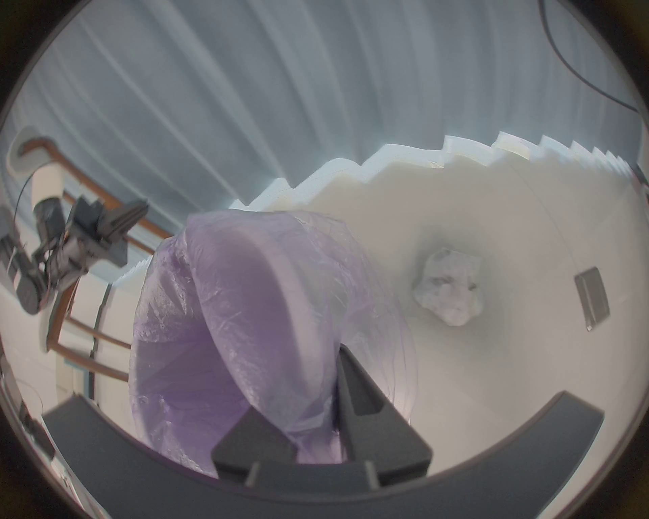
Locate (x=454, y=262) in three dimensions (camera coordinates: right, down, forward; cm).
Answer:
(17.6, 0.3, 20.2)

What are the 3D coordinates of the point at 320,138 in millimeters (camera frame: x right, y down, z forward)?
(-11, -351, 443)

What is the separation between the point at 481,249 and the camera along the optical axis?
25.7cm

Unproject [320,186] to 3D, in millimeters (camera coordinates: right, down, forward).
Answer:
(-12, -229, 519)

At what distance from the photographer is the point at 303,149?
442 millimetres

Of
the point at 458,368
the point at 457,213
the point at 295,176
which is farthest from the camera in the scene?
the point at 295,176

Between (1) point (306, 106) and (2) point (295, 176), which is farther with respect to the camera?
(2) point (295, 176)

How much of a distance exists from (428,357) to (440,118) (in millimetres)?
511

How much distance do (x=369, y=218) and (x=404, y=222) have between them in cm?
8.1

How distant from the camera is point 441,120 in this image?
0.300m

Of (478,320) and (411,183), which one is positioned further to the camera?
(411,183)

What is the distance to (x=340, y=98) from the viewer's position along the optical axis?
0.301 m

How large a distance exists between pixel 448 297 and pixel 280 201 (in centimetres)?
54.2

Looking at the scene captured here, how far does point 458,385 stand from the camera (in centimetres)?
18.4

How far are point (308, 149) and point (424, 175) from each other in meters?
0.325

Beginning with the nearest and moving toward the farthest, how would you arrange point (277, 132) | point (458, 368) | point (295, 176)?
point (458, 368), point (277, 132), point (295, 176)

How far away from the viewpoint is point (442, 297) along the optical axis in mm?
223

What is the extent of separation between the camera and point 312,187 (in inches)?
20.93

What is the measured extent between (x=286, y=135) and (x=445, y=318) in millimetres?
524

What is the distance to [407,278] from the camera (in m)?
0.296

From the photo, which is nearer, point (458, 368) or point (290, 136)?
point (458, 368)

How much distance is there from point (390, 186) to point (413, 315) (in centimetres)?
31.6

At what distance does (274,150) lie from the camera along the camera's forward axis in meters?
0.402
